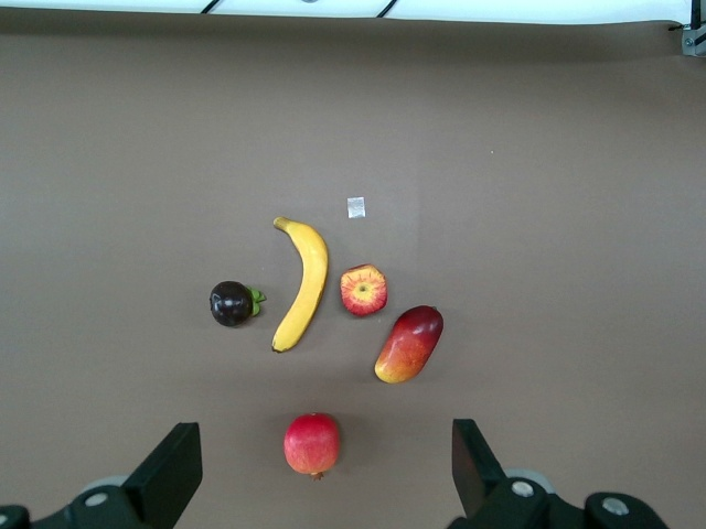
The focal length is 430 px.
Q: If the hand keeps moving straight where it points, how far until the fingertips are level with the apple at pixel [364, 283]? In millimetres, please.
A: 402 millimetres.
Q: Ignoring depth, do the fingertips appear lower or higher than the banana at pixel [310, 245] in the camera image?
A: Lower.
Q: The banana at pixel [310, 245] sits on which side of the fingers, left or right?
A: Left.
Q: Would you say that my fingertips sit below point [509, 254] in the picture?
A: Yes.
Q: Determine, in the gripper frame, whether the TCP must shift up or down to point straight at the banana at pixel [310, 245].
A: Up.
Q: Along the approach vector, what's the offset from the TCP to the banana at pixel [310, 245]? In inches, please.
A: 17.2 inches.
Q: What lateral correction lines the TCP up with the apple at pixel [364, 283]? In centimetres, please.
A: Right 2.0 centimetres.
